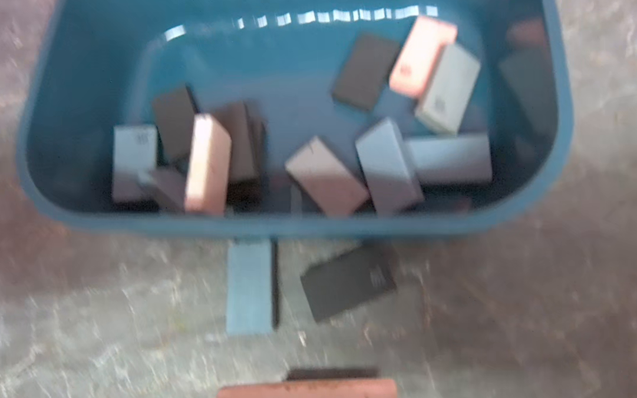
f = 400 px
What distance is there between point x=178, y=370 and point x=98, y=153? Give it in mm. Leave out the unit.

124

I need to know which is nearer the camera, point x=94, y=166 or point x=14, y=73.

point x=94, y=166

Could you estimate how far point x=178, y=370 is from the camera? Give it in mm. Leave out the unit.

207

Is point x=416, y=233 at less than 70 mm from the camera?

No

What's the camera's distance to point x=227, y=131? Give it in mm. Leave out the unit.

223

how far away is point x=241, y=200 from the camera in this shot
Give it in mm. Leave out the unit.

226

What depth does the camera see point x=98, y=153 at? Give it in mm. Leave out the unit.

228

